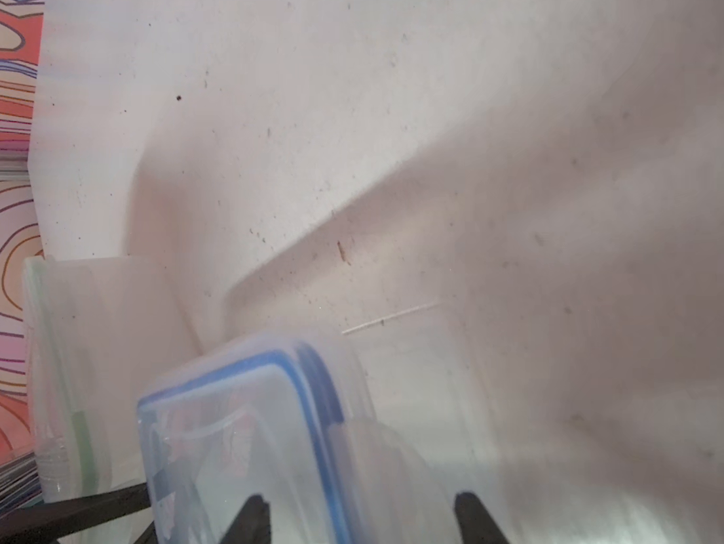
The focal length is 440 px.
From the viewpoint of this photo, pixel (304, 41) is 0.16 m away.
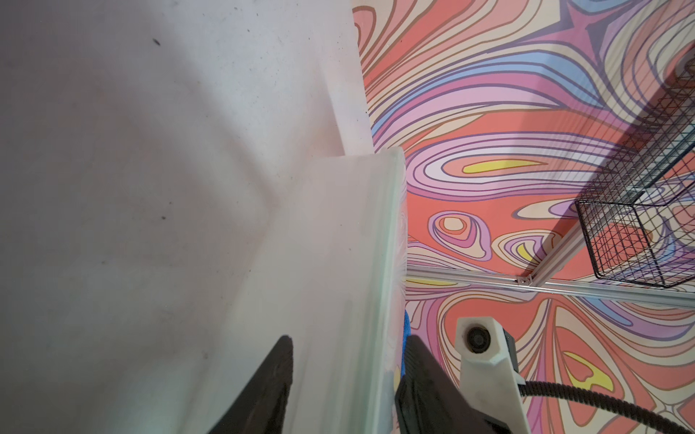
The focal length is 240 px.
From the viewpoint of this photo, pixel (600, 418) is 0.59 m away.
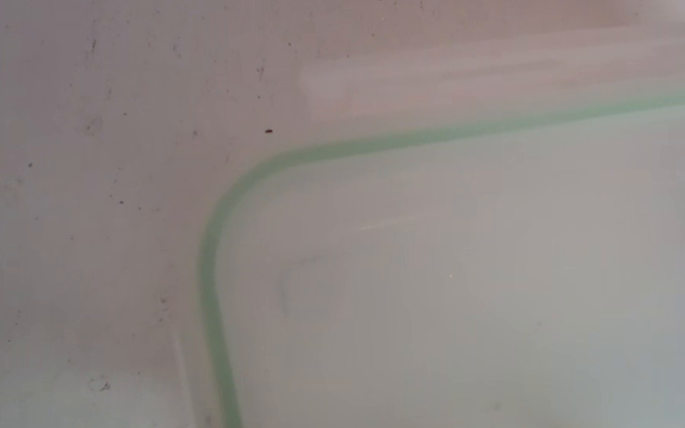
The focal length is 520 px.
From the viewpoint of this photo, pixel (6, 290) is 0.15 m away.
